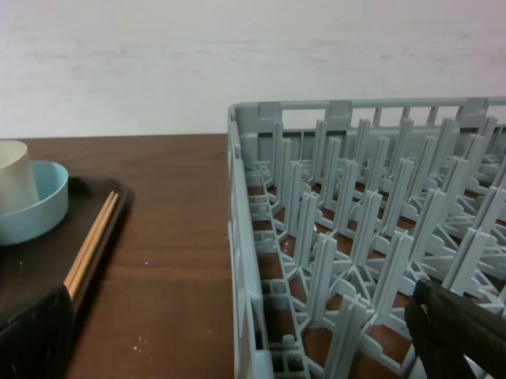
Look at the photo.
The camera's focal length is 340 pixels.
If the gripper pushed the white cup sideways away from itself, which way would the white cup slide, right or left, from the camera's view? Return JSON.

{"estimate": "left"}

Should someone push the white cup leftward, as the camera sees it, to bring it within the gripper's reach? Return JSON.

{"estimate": "no"}

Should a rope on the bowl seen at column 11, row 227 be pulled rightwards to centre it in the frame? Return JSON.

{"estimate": "yes"}

